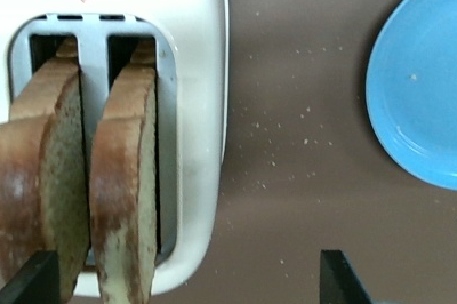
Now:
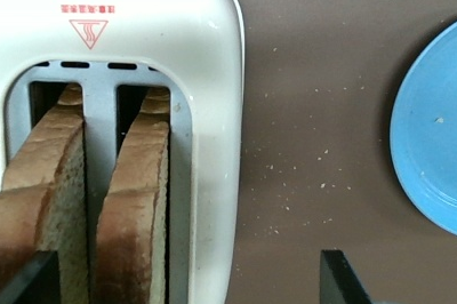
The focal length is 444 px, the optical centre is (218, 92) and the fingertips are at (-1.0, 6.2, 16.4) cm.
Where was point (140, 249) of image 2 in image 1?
[128, 161]
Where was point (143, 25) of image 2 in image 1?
out of view
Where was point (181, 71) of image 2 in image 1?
[165, 20]
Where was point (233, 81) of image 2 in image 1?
[214, 30]
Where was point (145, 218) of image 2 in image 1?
[133, 137]
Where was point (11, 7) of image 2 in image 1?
out of view
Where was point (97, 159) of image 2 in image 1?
[92, 102]
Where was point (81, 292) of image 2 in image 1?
[81, 221]
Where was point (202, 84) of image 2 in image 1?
[185, 32]
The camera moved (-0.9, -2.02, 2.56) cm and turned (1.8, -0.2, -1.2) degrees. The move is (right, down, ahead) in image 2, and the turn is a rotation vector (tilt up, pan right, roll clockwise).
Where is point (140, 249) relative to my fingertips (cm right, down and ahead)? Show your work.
Match in image 1: (128, 161)
Lens distortion: small
Without the rotation = (128, 161) rotated by (-1.8, 0.2, 1.2) degrees = (128, 173)
Shift in y = 173 − 249 = -76 px
Pixels from centre = 173 − 92 = 81 px
Depth = (focal length × move down − pixels from centre × move ahead) / shift = (444 × (-2.02) − 81 × 2.56) / (-76) = (-896.88 − 207.36) / (-76) = -1104.24 / (-76) = 14.5 cm
Right of the camera = (x − centre x) × depth / focal length = (140 − 218) × 14.5 / 444 = -2.5 cm
Down from the camera = (y − centre y) × depth / focal length = (249 − 92) × 14.5 / 444 = 5.1 cm
Offset = (right, down, depth) − fingertips = (-2.5, 5.1, 14.5) − (-1.0, 6.2, 16.4) = (-1.5, -1.1, -1.9) cm
Would closing now pinch that exact spot? maybe
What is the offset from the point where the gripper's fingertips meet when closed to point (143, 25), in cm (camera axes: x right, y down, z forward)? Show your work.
Match in image 1: out of view, so can't triangulate
Depth by eye ≈ 19.4 cm
Right of the camera = (x − centre x) × depth / focal length = (143 − 218) × 19.4 / 444 = -3.3 cm
Down from the camera = (y − centre y) × depth / focal length = (25 − 92) × 19.4 / 444 = -2.9 cm
Offset = (right, down, depth) − fingertips = (-3.3, -2.9, 19.4) − (-1.0, 6.2, 16.4) = (-2.3, -9.1, 3.0) cm
Would closing now pinch that exact spot? no
